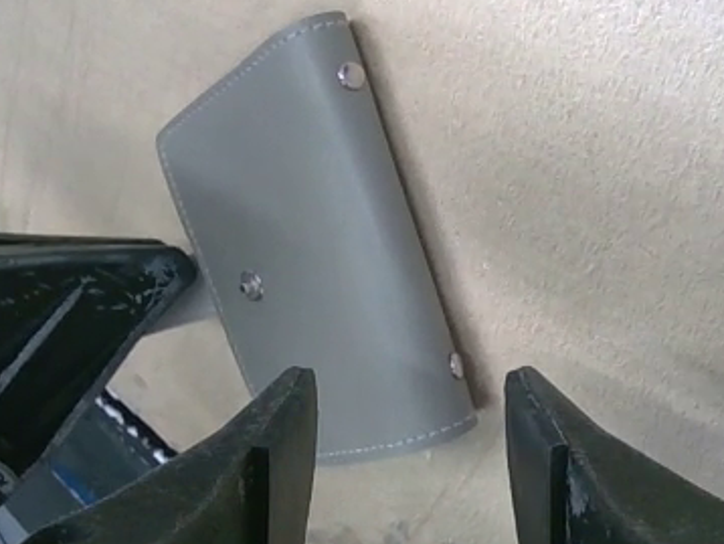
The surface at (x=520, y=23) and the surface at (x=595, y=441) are 9.8 cm apart.
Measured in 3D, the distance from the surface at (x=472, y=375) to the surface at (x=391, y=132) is 6.3 cm.
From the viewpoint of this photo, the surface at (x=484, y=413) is 19.8 cm away.
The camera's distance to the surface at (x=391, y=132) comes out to 19.7 cm.
